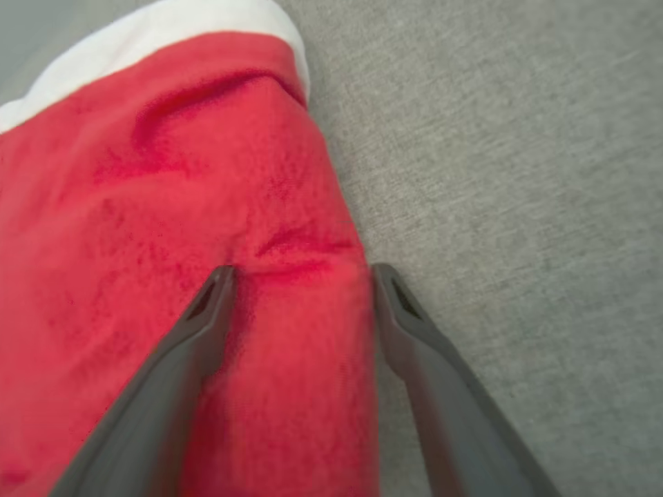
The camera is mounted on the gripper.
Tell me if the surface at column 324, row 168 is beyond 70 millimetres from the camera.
Yep.
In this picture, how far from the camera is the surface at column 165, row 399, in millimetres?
62 millimetres.
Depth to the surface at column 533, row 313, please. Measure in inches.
3.5 inches.
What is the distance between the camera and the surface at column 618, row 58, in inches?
3.7 inches.
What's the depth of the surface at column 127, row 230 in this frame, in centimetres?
10.2 centimetres.
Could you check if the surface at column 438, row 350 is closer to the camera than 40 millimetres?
Nope.
